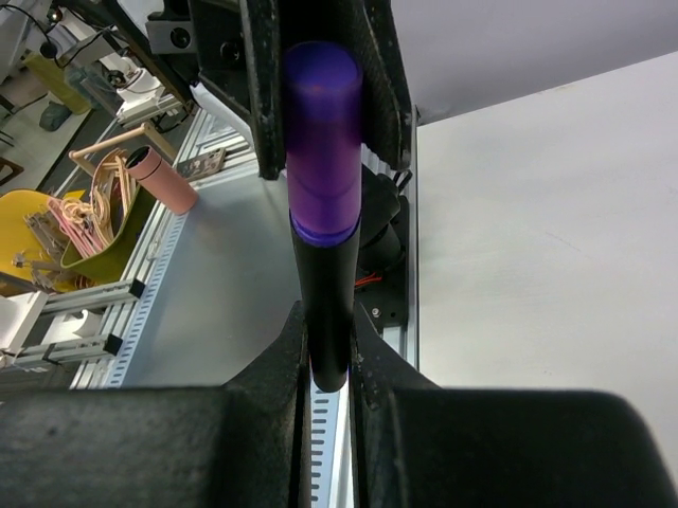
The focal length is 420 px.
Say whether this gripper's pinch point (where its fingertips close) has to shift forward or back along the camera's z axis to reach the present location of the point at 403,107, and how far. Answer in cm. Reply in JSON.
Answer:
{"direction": "back", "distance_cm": 8.3}

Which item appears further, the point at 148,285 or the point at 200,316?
the point at 148,285

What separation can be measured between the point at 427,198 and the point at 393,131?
53.5 centimetres

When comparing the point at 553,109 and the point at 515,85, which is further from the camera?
the point at 515,85

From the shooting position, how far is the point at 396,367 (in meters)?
0.089

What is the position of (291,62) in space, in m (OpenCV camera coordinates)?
(-0.007, -0.031, 0.066)

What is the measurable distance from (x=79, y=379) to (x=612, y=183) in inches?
32.75

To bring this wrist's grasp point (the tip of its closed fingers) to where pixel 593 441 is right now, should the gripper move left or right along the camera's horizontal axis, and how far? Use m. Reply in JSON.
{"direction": "right", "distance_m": 0.022}

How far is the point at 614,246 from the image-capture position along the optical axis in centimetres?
43.2

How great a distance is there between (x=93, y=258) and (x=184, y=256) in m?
0.785

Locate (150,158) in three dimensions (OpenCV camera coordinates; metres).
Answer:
(-0.339, -0.176, 0.749)

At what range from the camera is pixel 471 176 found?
571 mm

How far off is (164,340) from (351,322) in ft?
2.016

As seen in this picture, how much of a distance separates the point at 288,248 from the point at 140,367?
29.8 cm

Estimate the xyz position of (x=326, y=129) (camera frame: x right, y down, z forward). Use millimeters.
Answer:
(-2, -21, 68)

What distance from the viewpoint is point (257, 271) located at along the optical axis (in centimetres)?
65.0

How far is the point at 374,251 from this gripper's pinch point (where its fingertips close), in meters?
0.350

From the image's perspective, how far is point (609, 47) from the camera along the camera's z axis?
59.9 cm

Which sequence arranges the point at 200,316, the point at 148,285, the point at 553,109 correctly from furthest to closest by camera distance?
1. the point at 148,285
2. the point at 200,316
3. the point at 553,109

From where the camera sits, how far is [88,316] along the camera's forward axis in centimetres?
75.5

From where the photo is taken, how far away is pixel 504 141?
581 mm

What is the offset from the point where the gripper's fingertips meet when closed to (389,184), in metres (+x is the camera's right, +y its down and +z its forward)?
(0.059, -0.097, 0.302)

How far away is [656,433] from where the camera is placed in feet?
1.092

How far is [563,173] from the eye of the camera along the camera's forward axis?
1.673 ft

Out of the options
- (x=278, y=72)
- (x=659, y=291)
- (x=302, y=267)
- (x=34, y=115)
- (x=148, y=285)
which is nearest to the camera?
(x=278, y=72)

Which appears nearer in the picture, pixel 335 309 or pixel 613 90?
pixel 335 309

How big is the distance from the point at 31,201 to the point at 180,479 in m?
1.877
